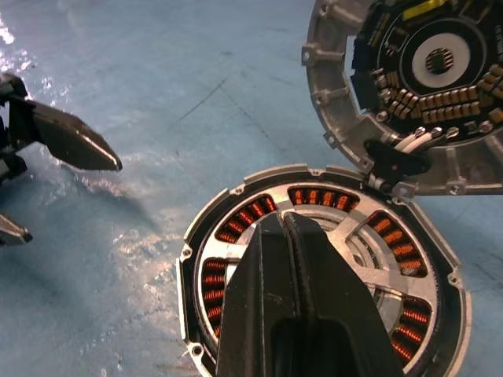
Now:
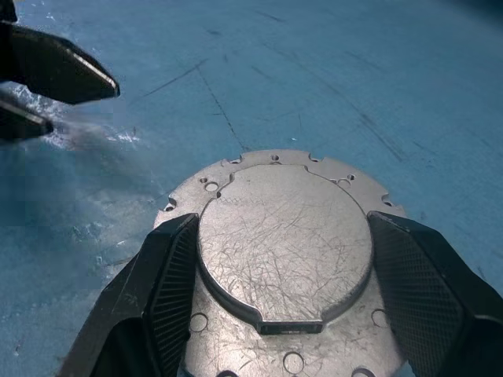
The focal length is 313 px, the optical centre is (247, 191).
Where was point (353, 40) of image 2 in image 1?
hidden
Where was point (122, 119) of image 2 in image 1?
[164, 145]
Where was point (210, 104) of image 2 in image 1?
[240, 117]
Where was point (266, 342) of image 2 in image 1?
hidden
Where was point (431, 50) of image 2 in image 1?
hidden
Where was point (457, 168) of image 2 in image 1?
hidden
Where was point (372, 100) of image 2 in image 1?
hidden
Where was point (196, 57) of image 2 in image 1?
[216, 78]
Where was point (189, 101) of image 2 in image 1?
[220, 118]
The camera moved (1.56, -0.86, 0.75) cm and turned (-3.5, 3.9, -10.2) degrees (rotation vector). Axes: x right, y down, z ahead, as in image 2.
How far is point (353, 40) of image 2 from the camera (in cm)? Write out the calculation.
Same point in image 1: hidden, so can't triangulate
Depth by eye ≈ 28.2 cm
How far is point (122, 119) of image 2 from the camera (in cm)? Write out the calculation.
Same point in image 1: (164, 145)
Lens distortion: small
Without the rotation = (164, 145) rotated by (3.5, -3.9, 10.2) degrees = (151, 108)
Shift in x = 151 − 122 = 29 px
Pixels from centre = 151 − 247 = -96 px
Depth = (focal length × move right − pixels from centre × move ahead) ÷ shift = (313 × 1.56 − (-96) × 0.75) ÷ 29 = (488.28 − (-72)) ÷ 29 = 560.28 ÷ 29 = 19.3 cm
